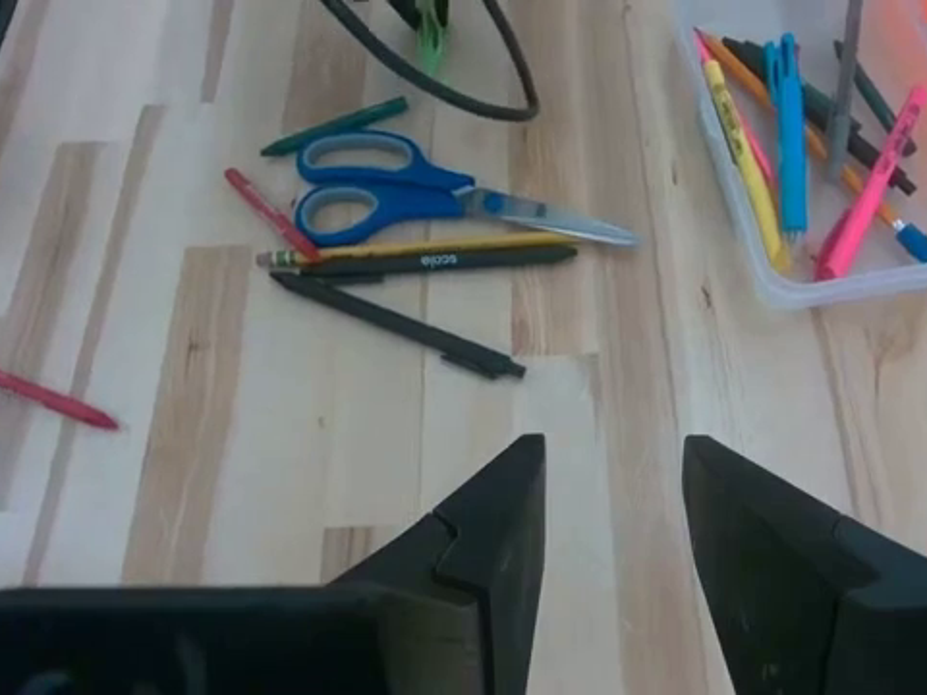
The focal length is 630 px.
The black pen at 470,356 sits 8.3 in from the gripper's fingertips.
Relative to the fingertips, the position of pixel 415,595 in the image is lower.
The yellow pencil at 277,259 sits 11.1 in from the gripper's fingertips.
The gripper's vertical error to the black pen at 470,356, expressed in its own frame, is 2.2 in down.
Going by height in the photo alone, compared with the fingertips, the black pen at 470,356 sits higher.
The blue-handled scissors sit 10.7 in from the gripper's fingertips.
